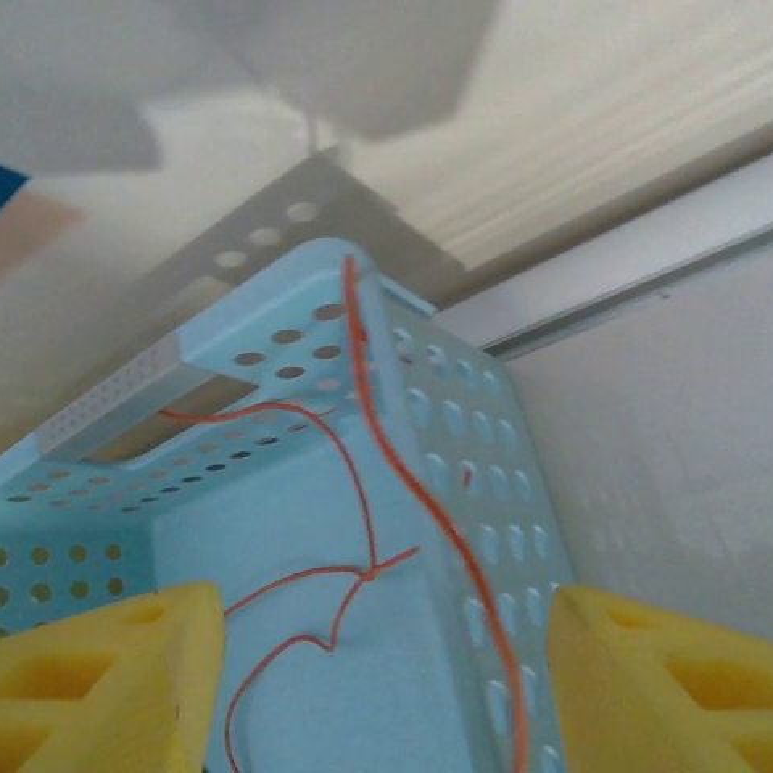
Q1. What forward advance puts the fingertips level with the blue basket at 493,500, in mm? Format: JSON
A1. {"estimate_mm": 52}

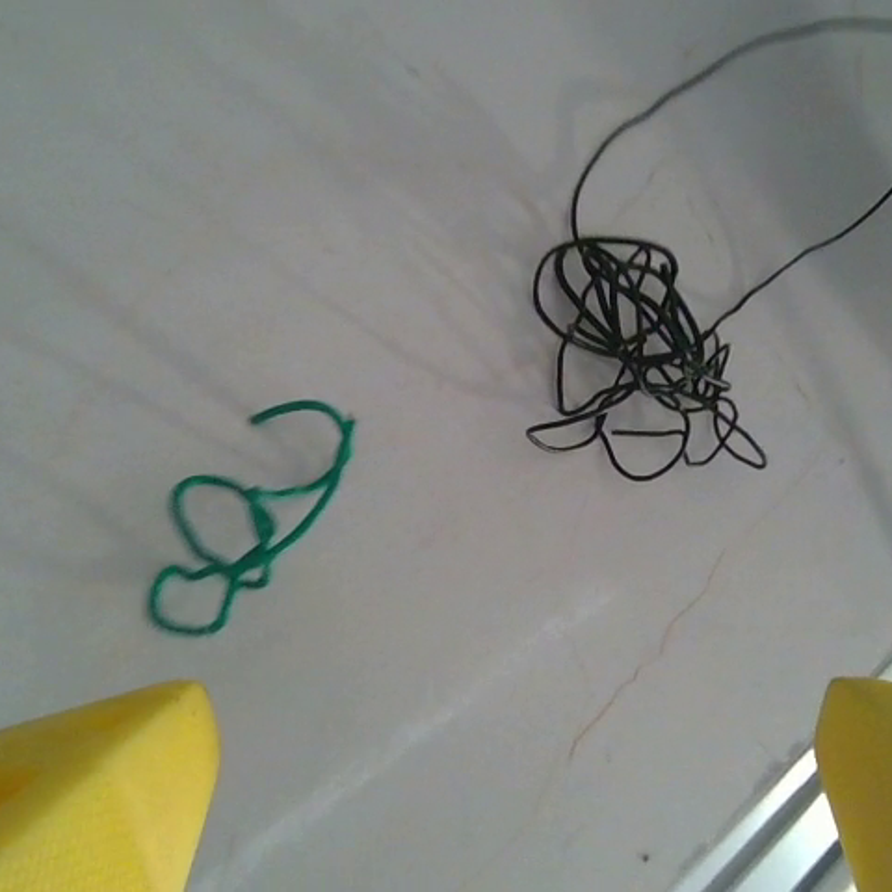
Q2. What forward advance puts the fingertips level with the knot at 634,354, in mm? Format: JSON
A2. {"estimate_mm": 179}

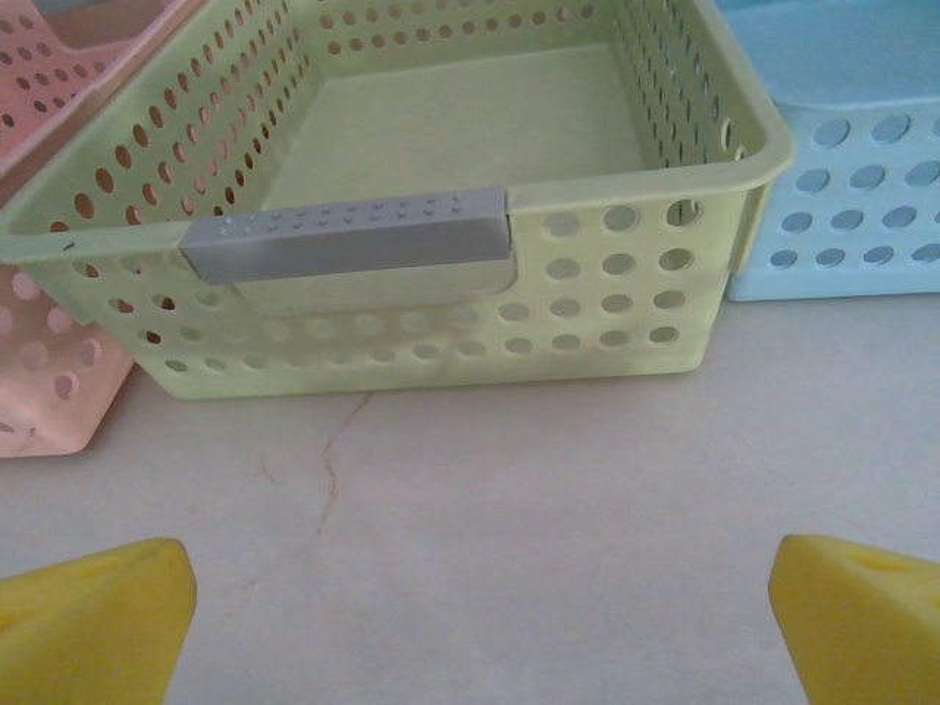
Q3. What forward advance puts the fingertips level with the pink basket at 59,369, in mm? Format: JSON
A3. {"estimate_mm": 99}

